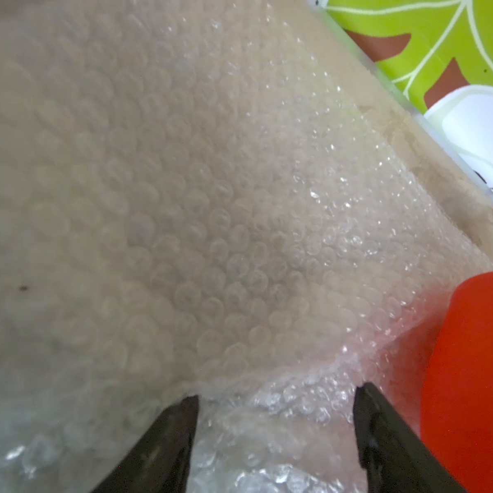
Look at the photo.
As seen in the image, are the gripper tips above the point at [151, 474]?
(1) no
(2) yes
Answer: (2) yes
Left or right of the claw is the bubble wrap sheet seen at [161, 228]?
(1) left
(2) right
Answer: (1) left
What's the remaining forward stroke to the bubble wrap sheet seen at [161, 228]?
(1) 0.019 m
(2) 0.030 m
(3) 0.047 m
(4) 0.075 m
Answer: (2) 0.030 m
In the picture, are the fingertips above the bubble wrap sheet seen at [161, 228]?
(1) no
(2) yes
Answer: (1) no
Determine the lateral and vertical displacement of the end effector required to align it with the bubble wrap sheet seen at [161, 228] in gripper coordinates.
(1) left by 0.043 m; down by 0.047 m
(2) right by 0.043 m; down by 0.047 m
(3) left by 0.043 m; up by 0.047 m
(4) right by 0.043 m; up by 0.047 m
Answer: (3) left by 0.043 m; up by 0.047 m
